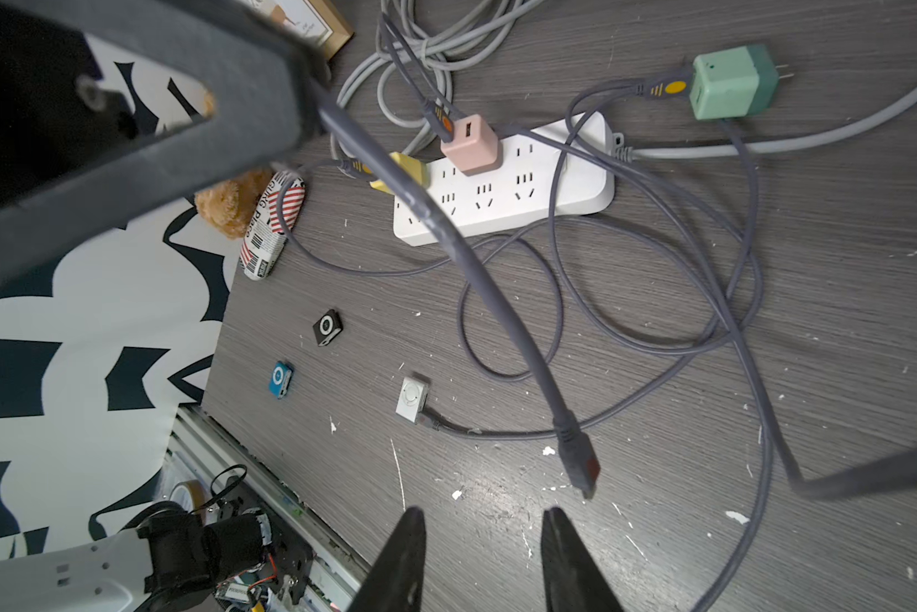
| the pink charger breadth | 4.3 cm |
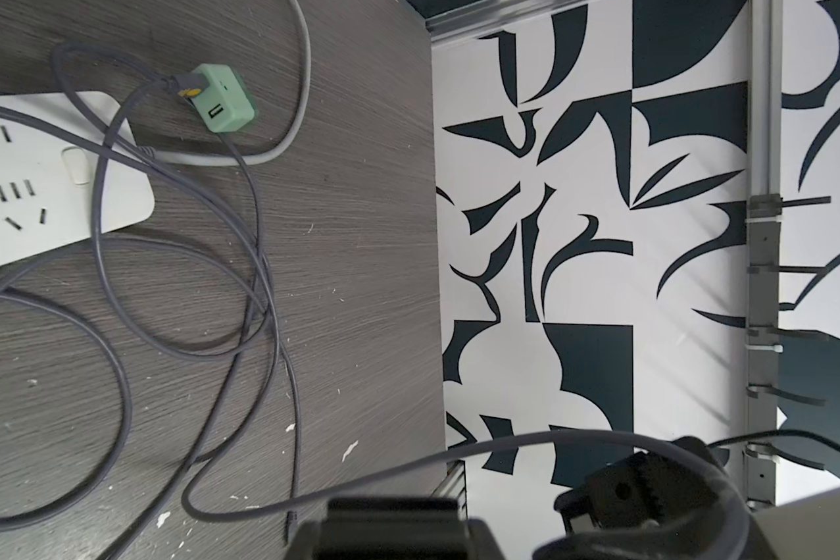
| the green charger breadth | 4.2 cm |
